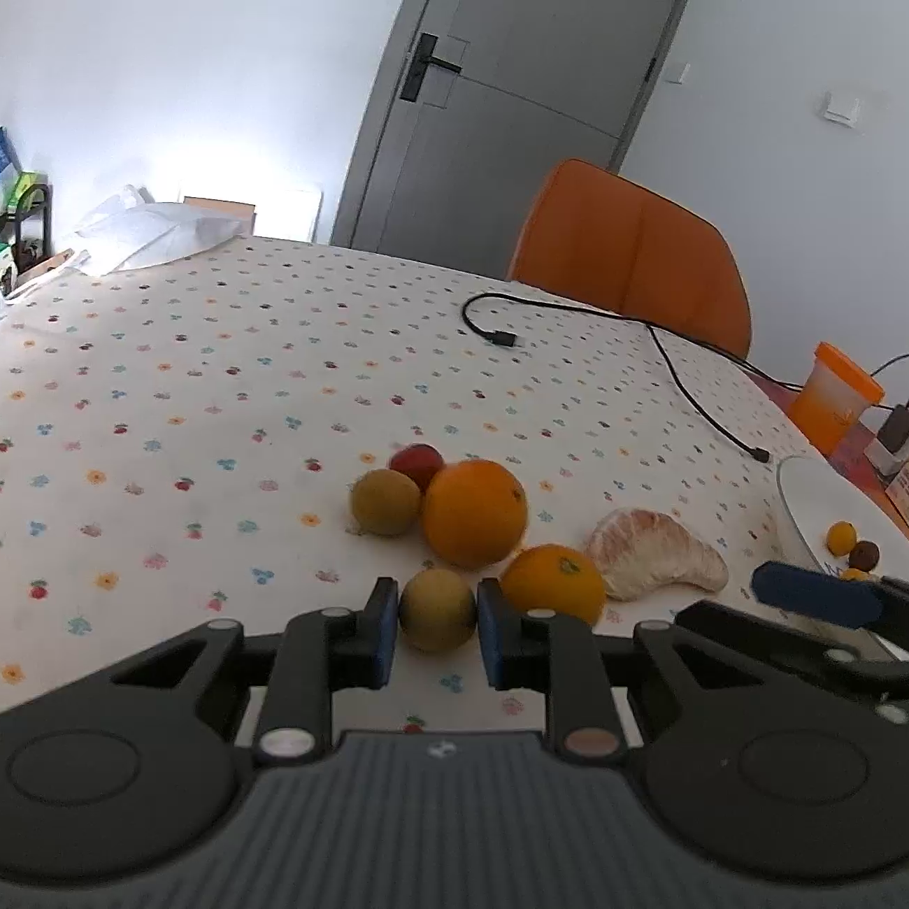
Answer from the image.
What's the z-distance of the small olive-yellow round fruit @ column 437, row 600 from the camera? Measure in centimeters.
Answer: about 13.8 cm
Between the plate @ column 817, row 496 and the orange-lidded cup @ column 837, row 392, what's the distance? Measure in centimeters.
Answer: about 22.7 cm
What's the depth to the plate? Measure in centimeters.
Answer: about 32.3 cm
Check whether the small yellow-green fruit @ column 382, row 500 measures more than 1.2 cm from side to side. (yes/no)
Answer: yes
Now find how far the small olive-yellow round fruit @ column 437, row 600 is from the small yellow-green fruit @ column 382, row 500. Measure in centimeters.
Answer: about 6.3 cm
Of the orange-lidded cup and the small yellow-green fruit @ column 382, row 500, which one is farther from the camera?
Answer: the orange-lidded cup
